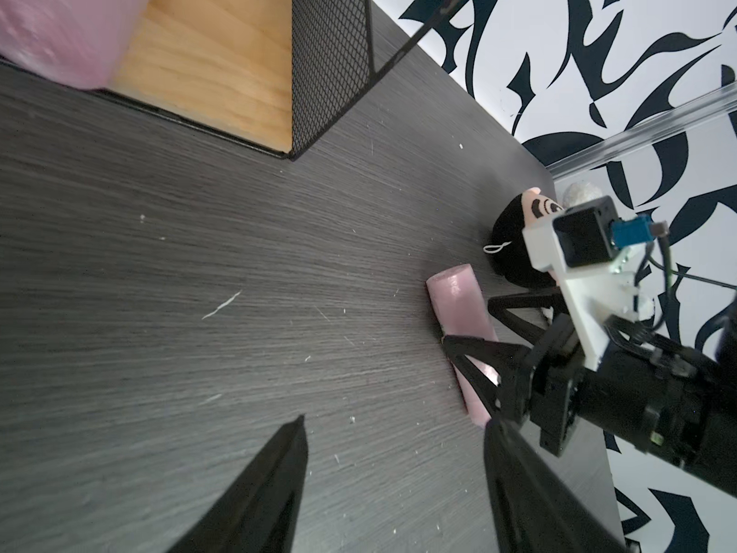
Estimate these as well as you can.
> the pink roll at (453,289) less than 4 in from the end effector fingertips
Nope.
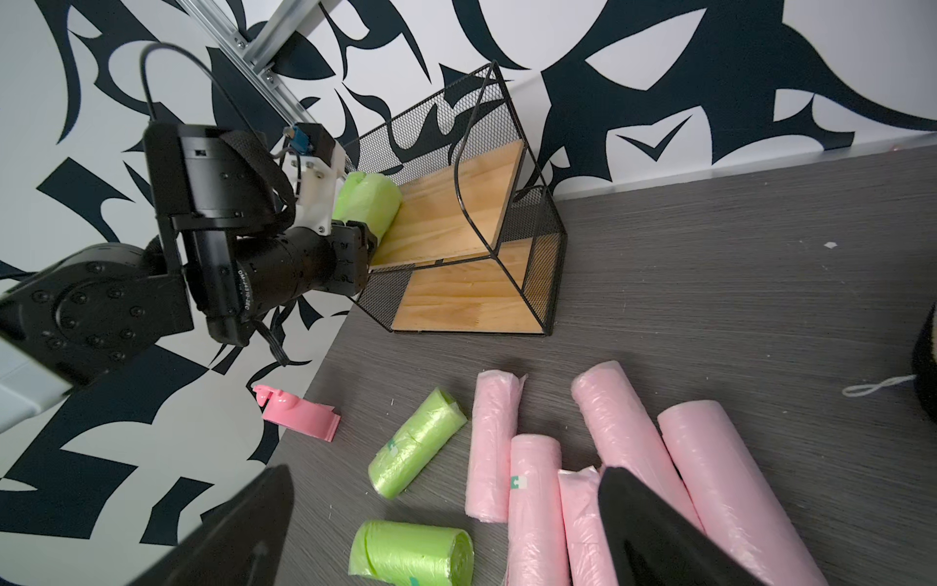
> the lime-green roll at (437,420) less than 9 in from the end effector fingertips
Nope.
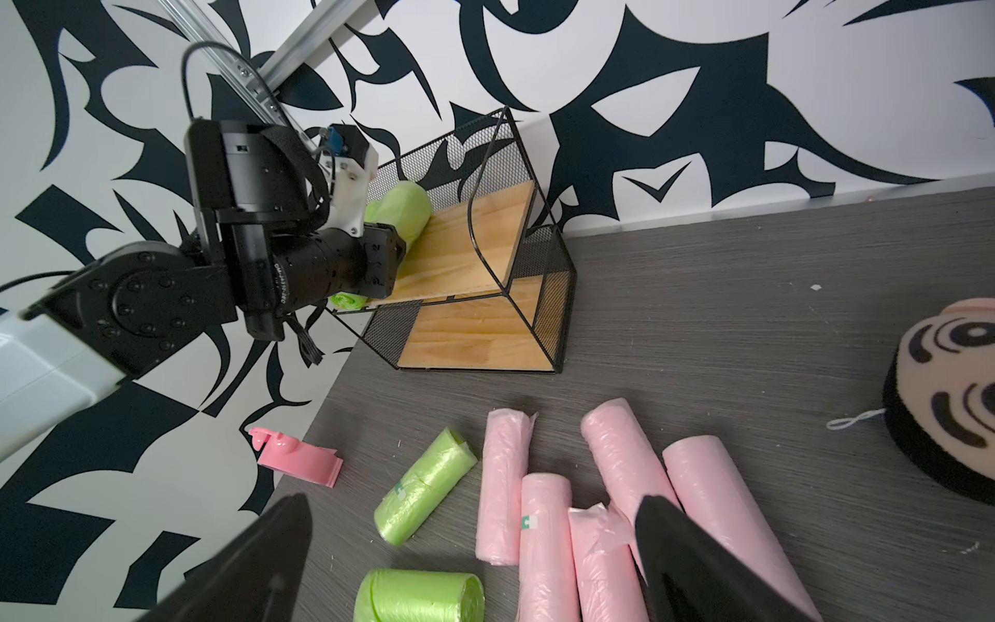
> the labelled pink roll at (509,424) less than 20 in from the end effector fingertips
Yep.
